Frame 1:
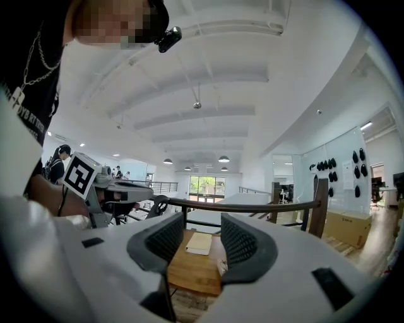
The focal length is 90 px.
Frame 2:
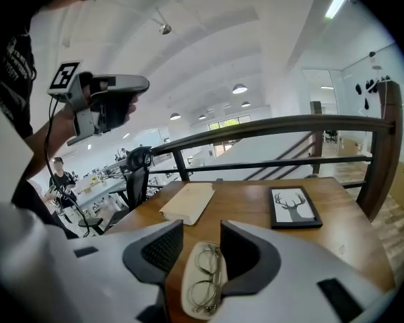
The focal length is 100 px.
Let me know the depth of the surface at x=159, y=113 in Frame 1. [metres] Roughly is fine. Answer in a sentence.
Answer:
It's 3.3 m away.
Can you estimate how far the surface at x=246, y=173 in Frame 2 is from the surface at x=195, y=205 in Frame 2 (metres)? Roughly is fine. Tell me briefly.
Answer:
1.9 m or so.
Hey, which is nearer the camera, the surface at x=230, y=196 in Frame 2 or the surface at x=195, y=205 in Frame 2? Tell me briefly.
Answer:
the surface at x=195, y=205 in Frame 2
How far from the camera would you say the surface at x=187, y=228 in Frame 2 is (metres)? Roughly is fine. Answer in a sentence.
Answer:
It's roughly 0.3 m from the lens.
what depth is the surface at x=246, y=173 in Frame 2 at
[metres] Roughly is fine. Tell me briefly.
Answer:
About 2.0 m.
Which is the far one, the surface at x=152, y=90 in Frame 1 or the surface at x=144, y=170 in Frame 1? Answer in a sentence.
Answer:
The surface at x=144, y=170 in Frame 1, it's more distant.
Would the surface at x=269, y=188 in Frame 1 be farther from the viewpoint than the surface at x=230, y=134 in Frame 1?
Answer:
nope
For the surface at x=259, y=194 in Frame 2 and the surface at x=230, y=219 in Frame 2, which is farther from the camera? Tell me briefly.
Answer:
Probably the surface at x=259, y=194 in Frame 2.
